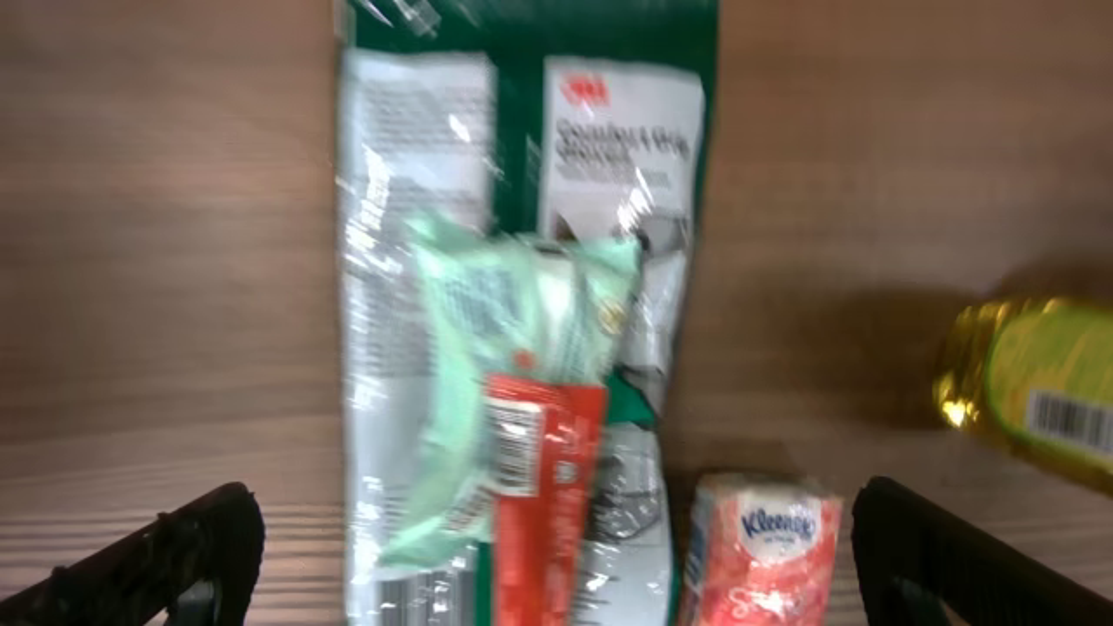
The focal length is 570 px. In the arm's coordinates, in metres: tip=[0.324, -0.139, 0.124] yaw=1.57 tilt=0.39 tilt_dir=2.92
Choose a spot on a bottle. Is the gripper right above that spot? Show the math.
Bottle: pixel (1026, 357)
Going straight down, the gripper lands at: (532, 412)
Gap right in the picture ~ 0.185 m
Gap up in the picture ~ 0.010 m
Picture right, in the arm's axes = (cos(yaw), sin(yaw)) = (cos(1.57), sin(1.57)) = (0.001, 1.000)
Picture up, in the arm's axes = (-sin(yaw), cos(yaw)) = (-1.000, 0.001)
Move = gap right * picture right + gap up * picture up = 0.185 * (0.001, 1.000) + 0.010 * (-1.000, 0.001) = (-0.010, 0.185) m
New position = tip + move = (0.324, -0.139) + (-0.010, 0.185) = (0.314, 0.046) m
Distance to move = sqrt((-0.010)**2 + 0.185**2) = 0.185 m
Lined up (within 0.02 m)? 0.185 >= 0.02, so no
